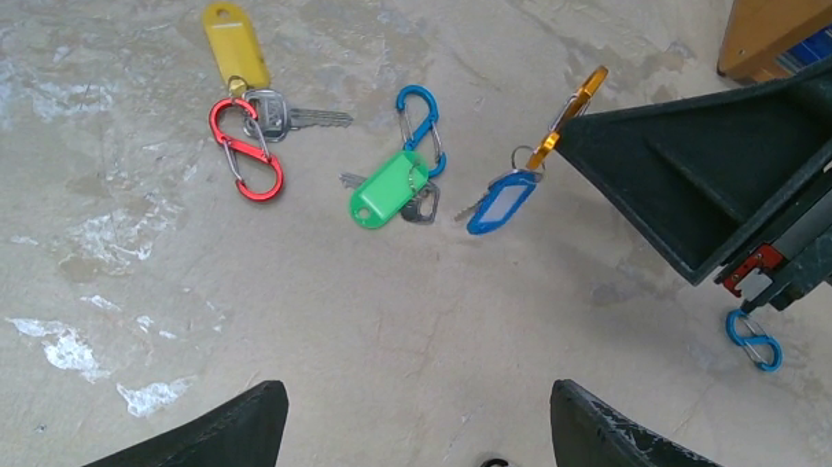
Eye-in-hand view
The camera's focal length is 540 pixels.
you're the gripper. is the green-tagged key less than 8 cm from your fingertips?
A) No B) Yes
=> A
